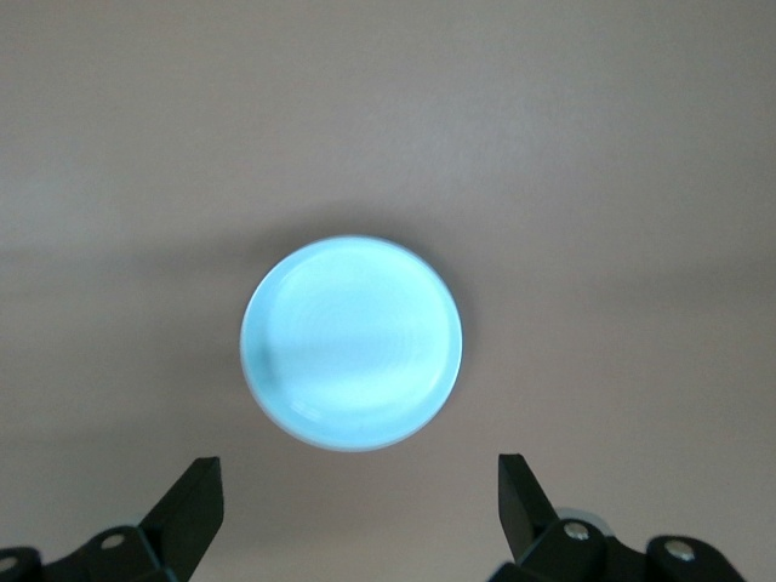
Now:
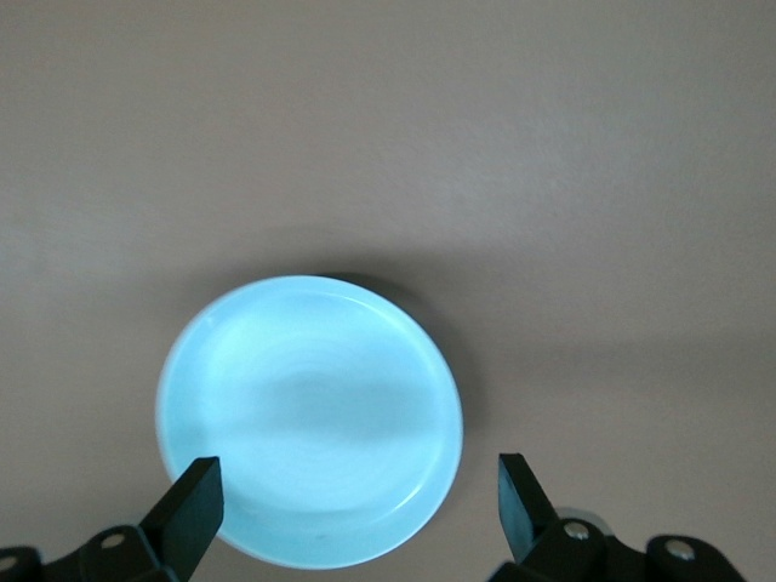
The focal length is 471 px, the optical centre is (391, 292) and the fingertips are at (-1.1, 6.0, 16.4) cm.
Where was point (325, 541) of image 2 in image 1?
[365, 430]
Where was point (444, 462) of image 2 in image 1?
[447, 373]
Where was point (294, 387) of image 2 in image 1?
[338, 321]
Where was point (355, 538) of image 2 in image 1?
[386, 427]
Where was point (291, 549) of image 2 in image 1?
[343, 437]
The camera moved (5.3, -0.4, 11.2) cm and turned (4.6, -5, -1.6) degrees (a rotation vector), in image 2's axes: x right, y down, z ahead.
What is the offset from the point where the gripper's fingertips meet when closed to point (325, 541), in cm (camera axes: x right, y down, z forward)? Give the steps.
Same point in image 1: (365, 430)
Lens distortion: small
Corrected for the turn = (365, 430) rotated by (-4.6, 5, 1.6) degrees = (402, 472)
Parallax in x = 402 − 325 = 77 px
Pixels from centre = 402 − 391 = 11 px
Depth = (focal length × move right − pixels from centre × move ahead) / parallax = (471 × 5.3 − 11 × 11.2) / 77 = (2496.3 − 123.2) / 77 = 2373.1 / 77 = 30.8 cm
Right of the camera ≈ -4.3 cm
Down from the camera ≈ 16.4 cm
Offset = (right, down, depth) − fingertips = (-4.3, 16.4, 30.8) − (-1.1, 6.0, 16.4) = (-3.2, 10.4, 14.4) cm
Would closing now pinch that exact spot? no
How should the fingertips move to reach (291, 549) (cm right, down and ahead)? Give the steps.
Same point in image 1: (343, 437)
Lens distortion: small
Corrected for the turn = (343, 437) rotated by (-4.6, 5, 1.6) degrees = (379, 478)
Parallax in x = 379 − 291 = 88 px
Pixels from centre = 379 − 391 = -12 px
Depth = (focal length × move right − pixels from centre × move ahead) / parallax = (471 × 5.3 − (-12) × 11.2) / 88 = (2496.3 − (-134.4)) / 88 = 2630.7 / 88 = 29.9 cm
Right of the camera ≈ -6.4 cm
Down from the camera ≈ 16.5 cm
Offset = (right, down, depth) − fingertips = (-6.4, 16.5, 29.9) − (-1.1, 6.0, 16.4) = (-5.3, 10.5, 13.5) cm
Would closing now pinch that exact spot? no
